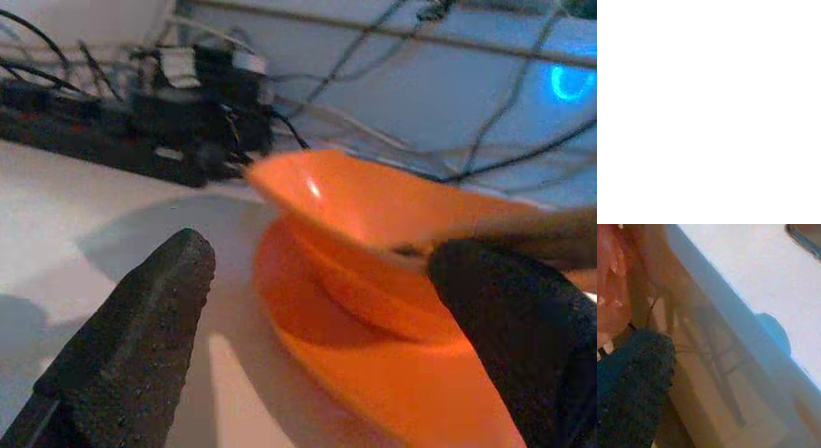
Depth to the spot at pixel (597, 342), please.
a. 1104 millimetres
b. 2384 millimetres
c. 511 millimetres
c
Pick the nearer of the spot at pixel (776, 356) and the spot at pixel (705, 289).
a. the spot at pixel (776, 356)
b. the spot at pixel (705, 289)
a
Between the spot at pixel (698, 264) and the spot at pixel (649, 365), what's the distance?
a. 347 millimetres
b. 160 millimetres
b
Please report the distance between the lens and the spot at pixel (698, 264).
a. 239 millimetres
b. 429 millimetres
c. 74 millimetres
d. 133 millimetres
a
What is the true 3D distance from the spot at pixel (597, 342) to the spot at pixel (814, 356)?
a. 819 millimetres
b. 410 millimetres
b
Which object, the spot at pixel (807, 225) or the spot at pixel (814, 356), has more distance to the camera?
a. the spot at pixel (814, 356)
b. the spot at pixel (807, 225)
b
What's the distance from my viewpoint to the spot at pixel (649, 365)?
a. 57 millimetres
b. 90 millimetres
b
